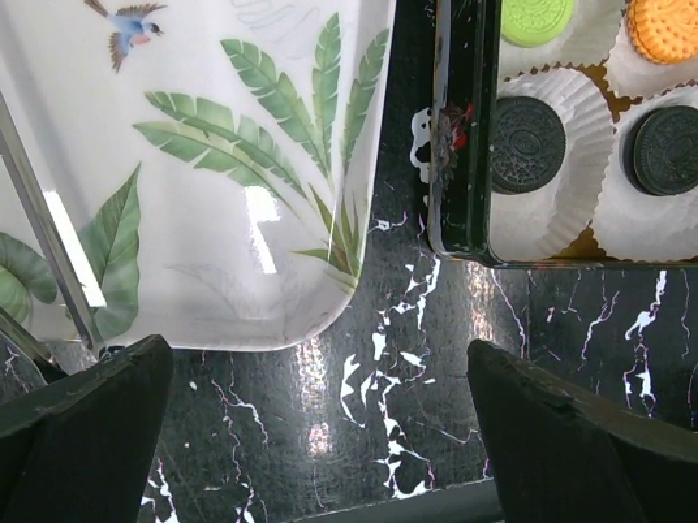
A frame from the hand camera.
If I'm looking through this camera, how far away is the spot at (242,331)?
about 0.228 metres
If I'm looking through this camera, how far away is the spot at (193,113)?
about 0.220 metres
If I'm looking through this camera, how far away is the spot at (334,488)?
about 0.258 metres
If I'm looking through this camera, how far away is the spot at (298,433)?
about 0.251 metres
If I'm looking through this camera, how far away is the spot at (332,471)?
about 0.257 metres
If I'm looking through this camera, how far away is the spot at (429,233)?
about 0.257 metres
